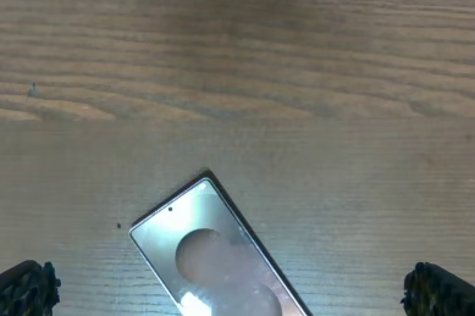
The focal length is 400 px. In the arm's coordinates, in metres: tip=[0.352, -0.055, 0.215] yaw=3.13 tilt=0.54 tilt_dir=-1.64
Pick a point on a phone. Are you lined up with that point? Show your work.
Phone: pixel (241, 308)
Going straight down, the gripper lands at: (221, 211)
Error right in the picture ≈ 0.016 m
Error up in the picture ≈ -0.075 m
Picture right, in the arm's axes = (cos(yaw), sin(yaw)) = (cos(3.13), sin(3.13)) = (-1.000, 0.012)
Picture up, in the arm's axes = (-sin(yaw), cos(yaw)) = (-0.012, -1.000)
Move = error right × picture right + error up × picture up = 0.016 × (-1.000, 0.012) + (-0.075) × (-0.012, -1.000) = (-0.015, 0.075) m
New position = tip + move = (0.352, -0.055) + (-0.015, 0.075) = (0.337, 0.020) m
Distance to move = √((-0.015)² + 0.075²) = 0.076 m
Lined up (within 0.02 m)? 0.076 ≥ 0.02, so no
